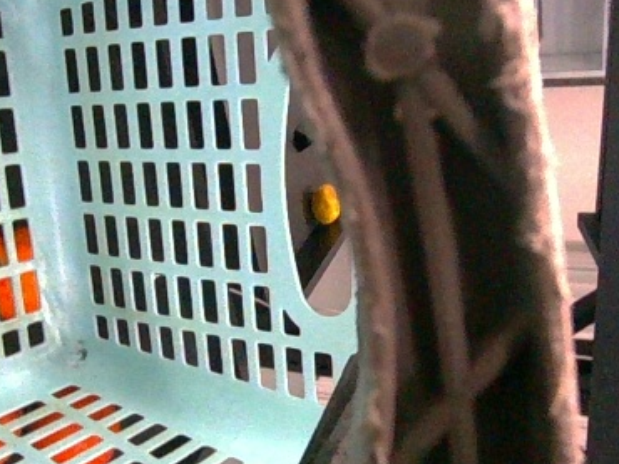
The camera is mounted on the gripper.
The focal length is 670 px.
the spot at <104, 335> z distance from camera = 35.3 centimetres
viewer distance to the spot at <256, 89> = 26.8 centimetres
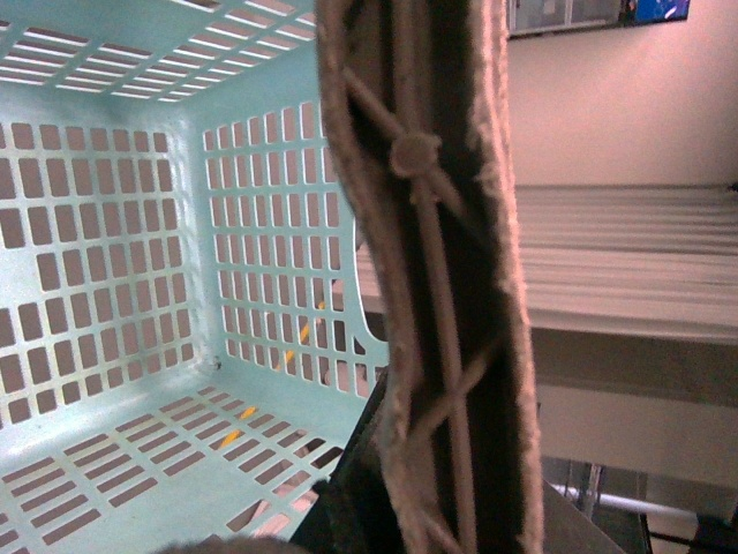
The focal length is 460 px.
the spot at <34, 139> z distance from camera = 25.0 centimetres
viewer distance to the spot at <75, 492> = 24.3 centimetres
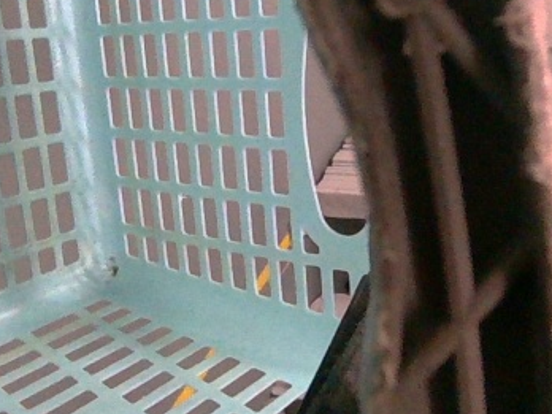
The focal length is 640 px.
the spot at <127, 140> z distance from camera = 34.5 centimetres
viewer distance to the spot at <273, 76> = 27.2 centimetres
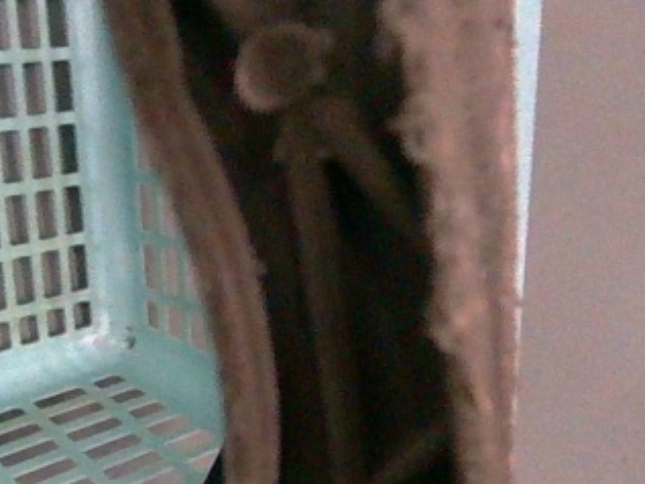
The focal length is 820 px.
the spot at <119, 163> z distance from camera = 35.4 centimetres
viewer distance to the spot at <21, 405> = 33.5 centimetres
